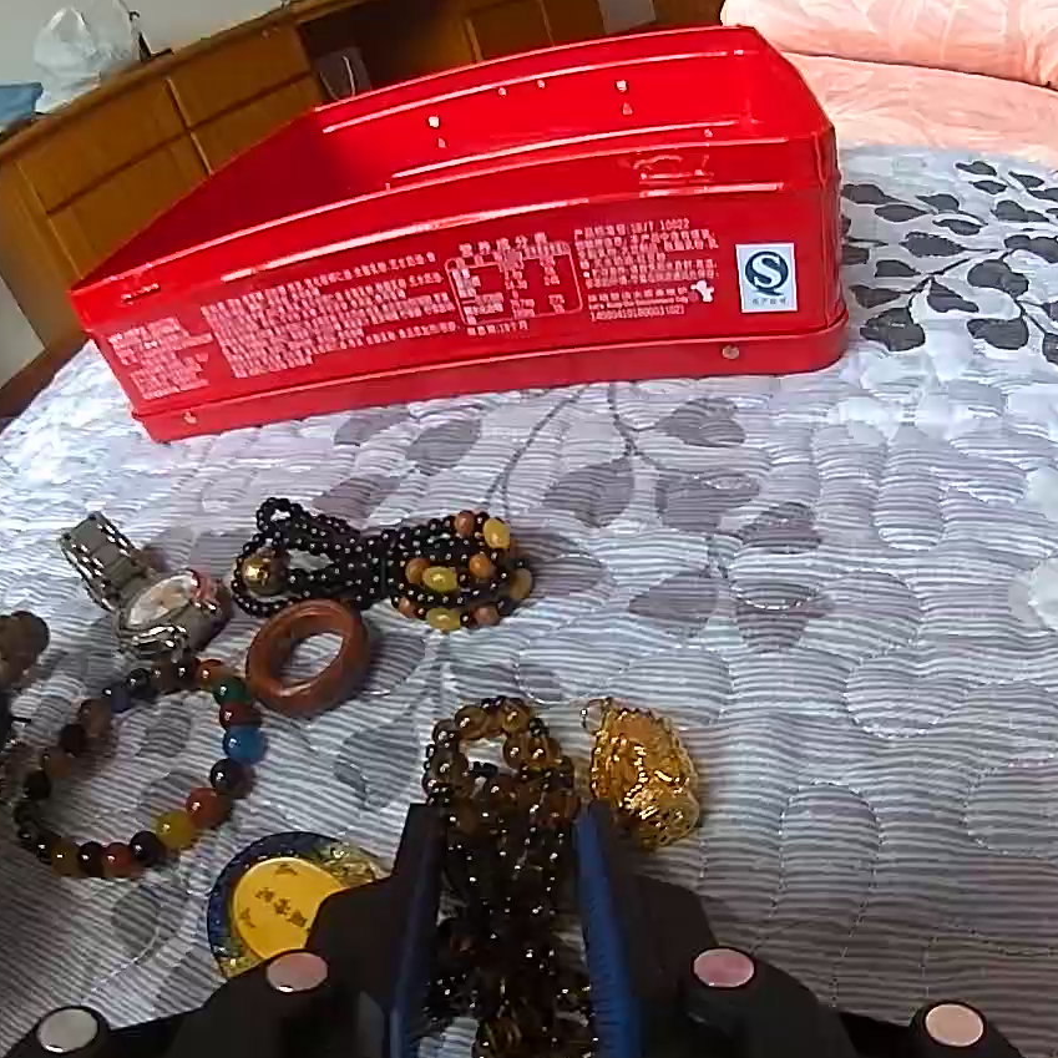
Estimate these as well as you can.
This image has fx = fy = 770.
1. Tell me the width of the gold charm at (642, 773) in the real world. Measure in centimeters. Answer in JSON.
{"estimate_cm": 1.9}
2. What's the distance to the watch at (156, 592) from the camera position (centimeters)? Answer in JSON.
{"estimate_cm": 19.2}
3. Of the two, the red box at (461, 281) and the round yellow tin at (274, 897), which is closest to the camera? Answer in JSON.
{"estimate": "round yellow tin"}
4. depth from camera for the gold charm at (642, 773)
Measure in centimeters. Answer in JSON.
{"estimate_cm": 12.3}
